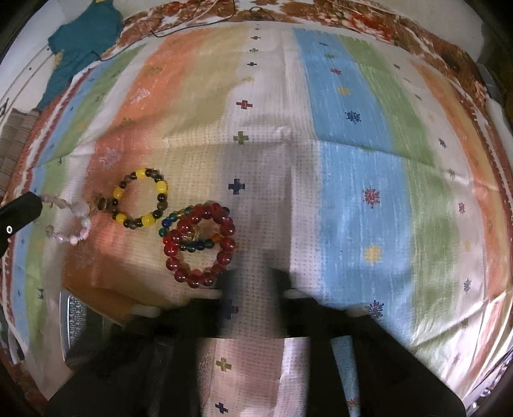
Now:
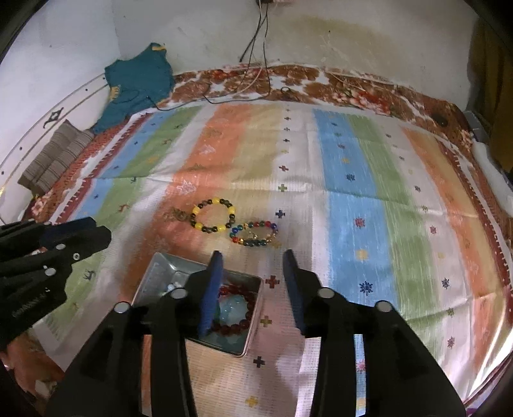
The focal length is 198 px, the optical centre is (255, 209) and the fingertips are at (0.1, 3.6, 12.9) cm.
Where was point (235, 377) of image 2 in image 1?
out of view
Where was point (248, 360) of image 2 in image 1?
[208, 405]
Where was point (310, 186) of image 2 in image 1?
[288, 132]
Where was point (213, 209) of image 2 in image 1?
[138, 188]
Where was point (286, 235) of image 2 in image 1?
[247, 228]
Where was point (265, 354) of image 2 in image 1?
[227, 402]
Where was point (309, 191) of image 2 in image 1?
[286, 142]
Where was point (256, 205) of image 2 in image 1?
[198, 173]
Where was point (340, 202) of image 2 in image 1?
[340, 161]
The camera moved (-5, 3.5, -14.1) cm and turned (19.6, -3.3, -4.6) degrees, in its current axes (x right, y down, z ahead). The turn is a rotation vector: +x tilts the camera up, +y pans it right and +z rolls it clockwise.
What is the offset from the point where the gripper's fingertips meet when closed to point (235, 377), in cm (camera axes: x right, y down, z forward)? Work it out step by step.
In image 1: out of view, so can't triangulate
Depth ≈ 17.4 cm
Right of the camera ≈ -2.5 cm
Down from the camera ≈ 20.3 cm
From the fingertips = (right, down, depth) − fingertips = (-2.5, 20.3, 17.4) − (0.1, 3.6, 12.9) = (-2.6, 16.7, 4.5) cm
Would the fingertips close on that exact spot? no
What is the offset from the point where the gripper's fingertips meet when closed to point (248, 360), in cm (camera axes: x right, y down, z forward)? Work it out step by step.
In image 1: (208, 405)
Lens distortion: too large to triangulate
Depth ≈ 19.1 cm
Right of the camera ≈ -0.9 cm
Down from the camera ≈ 18.5 cm
From the fingertips = (right, down, depth) − fingertips = (-0.9, 18.5, 19.1) − (0.1, 3.6, 12.9) = (-1.0, 14.9, 6.2) cm
Would the fingertips close on that exact spot? no
